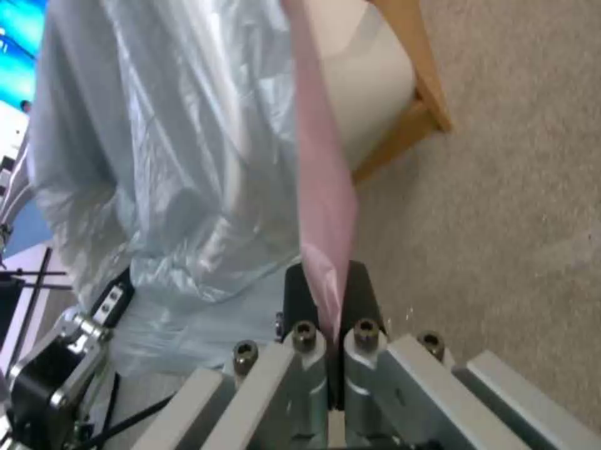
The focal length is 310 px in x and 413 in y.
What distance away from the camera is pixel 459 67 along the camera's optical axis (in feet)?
1.642

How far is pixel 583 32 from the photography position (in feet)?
1.272

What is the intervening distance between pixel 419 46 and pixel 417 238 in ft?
0.805

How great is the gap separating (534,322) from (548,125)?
0.190 m

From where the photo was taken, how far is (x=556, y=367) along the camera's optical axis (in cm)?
32.5

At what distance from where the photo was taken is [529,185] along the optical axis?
38.1 centimetres

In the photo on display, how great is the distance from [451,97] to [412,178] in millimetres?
117

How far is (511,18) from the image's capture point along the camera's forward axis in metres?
0.460

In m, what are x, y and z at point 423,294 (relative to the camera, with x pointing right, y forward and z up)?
(0.180, 0.449, -0.075)

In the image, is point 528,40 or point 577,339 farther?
point 528,40

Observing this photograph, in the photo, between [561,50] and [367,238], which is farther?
[367,238]

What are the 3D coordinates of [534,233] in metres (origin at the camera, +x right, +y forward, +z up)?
(0.283, 0.365, -0.005)

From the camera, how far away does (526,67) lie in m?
0.424

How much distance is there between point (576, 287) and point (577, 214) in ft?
0.209

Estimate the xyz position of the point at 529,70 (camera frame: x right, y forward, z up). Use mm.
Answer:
(318, 419, 165)

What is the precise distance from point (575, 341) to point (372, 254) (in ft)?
0.904

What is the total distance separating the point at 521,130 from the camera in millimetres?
404

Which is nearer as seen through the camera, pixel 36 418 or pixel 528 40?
pixel 36 418

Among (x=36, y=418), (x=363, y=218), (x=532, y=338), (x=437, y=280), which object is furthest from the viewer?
(x=363, y=218)

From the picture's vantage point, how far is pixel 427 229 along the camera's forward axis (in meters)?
0.466

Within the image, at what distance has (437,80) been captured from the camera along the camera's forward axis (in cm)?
51.3

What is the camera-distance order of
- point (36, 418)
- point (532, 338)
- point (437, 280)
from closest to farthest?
1. point (36, 418)
2. point (532, 338)
3. point (437, 280)

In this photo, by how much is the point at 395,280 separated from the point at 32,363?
1.479 feet
